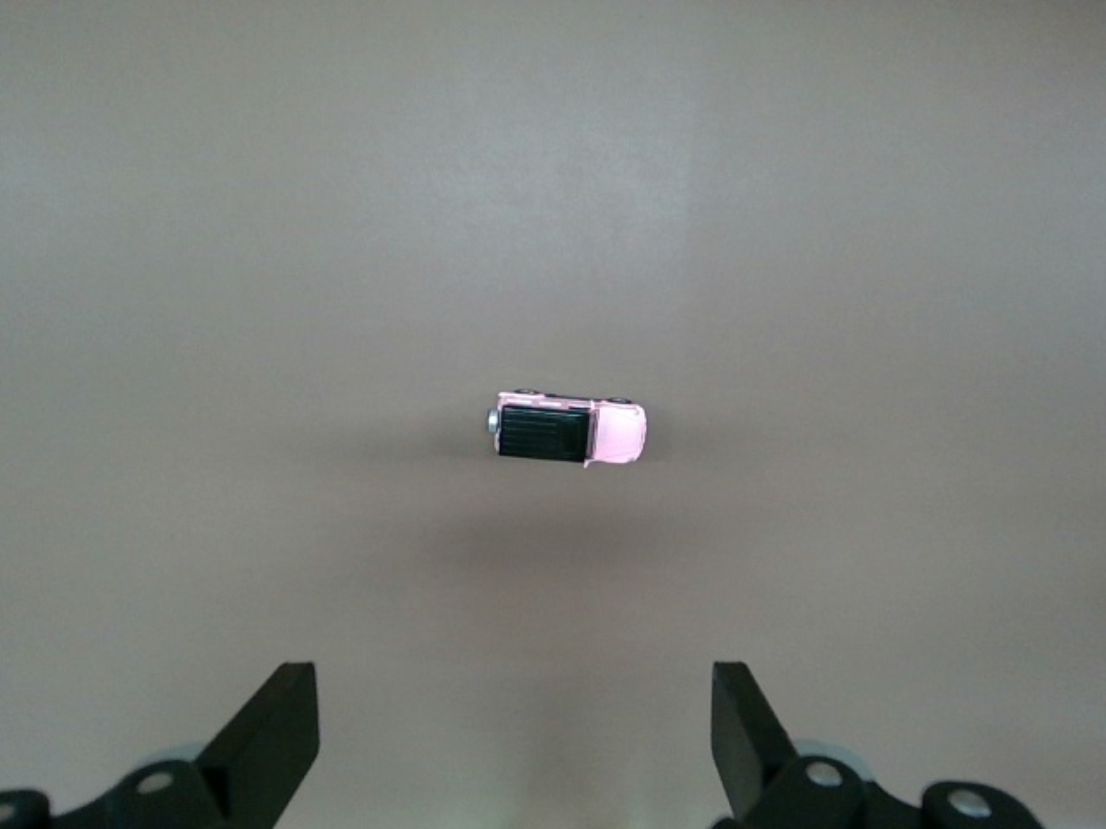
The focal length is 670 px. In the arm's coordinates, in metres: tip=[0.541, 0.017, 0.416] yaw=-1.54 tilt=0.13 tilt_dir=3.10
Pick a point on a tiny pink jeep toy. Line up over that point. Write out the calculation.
Tiny pink jeep toy: at (536, 423)
Spot straight below the gripper: (550, 385)
Gap right in the picture ≈ -0.011 m
Gap up in the picture ≈ -0.022 m
Picture right, in the arm's axes = (cos(yaw), sin(yaw)) = (cos(-1.54), sin(-1.54)) = (0.031, -1.000)
Picture up, in the arm's axes = (-sin(yaw), cos(yaw)) = (1.000, 0.031)
Move = gap right × picture right + gap up × picture up = -0.011 × (0.031, -1.000) + (-0.022) × (1.000, 0.031) = (-0.022, 0.010) m
New position = tip + move = (0.541, 0.017) + (-0.022, 0.010) = (0.519, 0.027) m
Distance to move = √((-0.022)² + 0.010²) = 0.024 m
Already lined up (within 0.02 m)? 0.024 ≥ 0.02, so no
